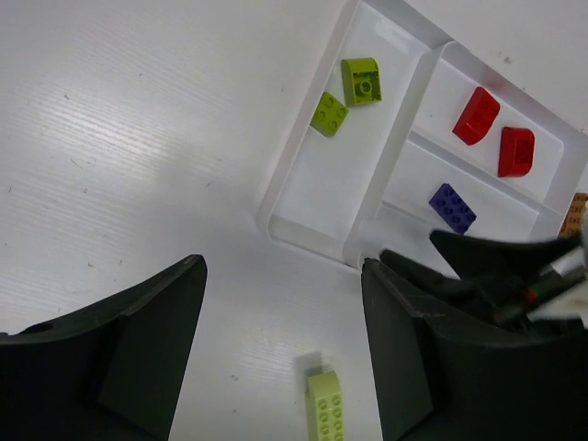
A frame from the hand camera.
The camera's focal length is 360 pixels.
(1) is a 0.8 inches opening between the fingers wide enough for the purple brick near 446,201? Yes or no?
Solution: No
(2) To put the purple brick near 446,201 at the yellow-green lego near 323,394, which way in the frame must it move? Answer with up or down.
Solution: Down
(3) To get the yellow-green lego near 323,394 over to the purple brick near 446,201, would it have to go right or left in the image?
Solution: Right
